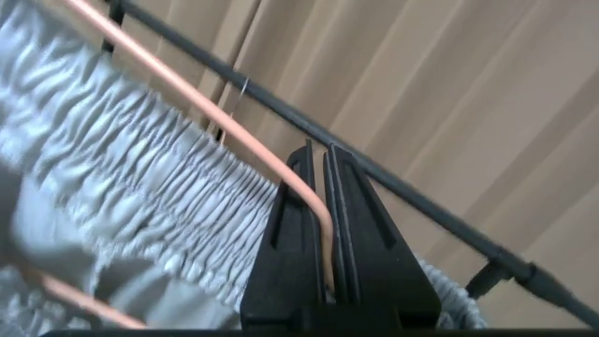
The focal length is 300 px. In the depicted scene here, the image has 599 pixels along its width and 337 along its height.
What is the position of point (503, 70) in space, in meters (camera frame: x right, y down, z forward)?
(0.323, -0.151, 0.474)

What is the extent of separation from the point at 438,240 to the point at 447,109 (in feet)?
0.857

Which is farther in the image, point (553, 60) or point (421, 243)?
point (421, 243)

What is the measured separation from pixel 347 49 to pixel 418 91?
0.468ft

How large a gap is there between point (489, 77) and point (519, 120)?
0.285 ft

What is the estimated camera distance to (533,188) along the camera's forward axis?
516 millimetres

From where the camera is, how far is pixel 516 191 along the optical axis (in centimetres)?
52.6

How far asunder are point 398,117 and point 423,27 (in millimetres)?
149

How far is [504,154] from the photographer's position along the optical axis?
512 millimetres

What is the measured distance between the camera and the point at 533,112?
0.479 meters

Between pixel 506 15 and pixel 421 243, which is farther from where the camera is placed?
pixel 421 243

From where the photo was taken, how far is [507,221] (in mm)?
551

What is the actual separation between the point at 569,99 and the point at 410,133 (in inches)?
9.13

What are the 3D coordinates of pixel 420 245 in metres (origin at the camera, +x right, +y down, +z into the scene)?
(0.255, 0.161, 0.625)

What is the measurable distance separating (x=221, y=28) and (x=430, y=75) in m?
0.394

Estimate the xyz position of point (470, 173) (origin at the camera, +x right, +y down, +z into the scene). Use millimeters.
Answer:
(308, 11, 538)

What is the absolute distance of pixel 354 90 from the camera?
556 millimetres

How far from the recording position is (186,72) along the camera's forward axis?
669mm

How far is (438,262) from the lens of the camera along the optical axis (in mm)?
629

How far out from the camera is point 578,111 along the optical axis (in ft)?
1.514
